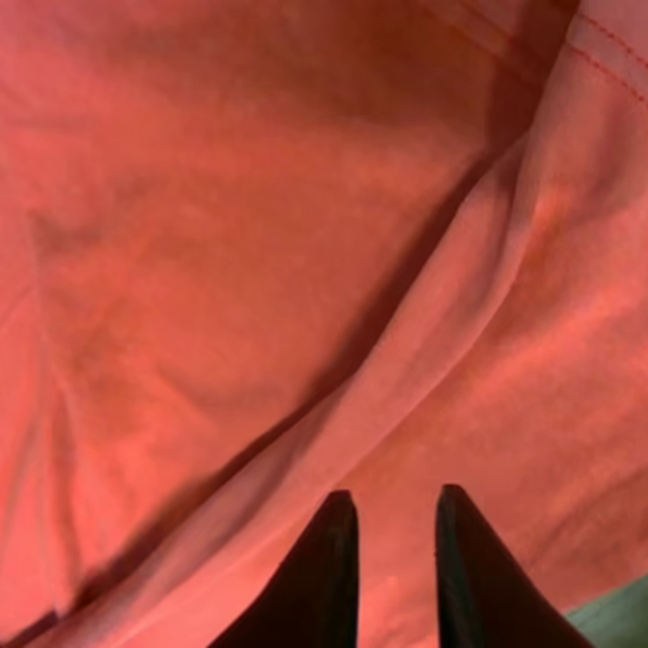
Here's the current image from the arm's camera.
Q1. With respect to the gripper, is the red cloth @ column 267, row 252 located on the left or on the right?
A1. left

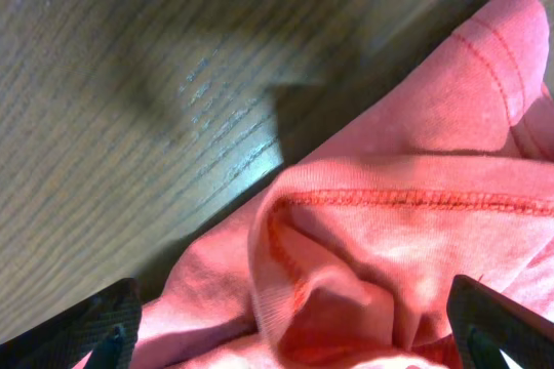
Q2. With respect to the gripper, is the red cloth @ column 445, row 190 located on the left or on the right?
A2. right

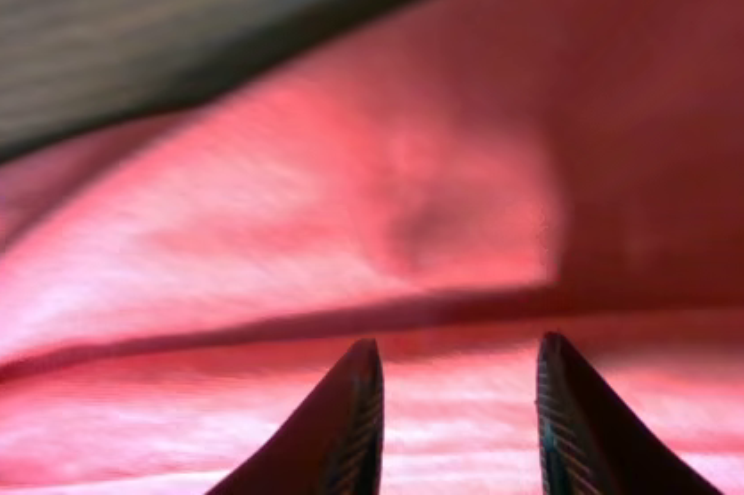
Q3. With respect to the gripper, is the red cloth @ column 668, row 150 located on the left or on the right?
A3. right

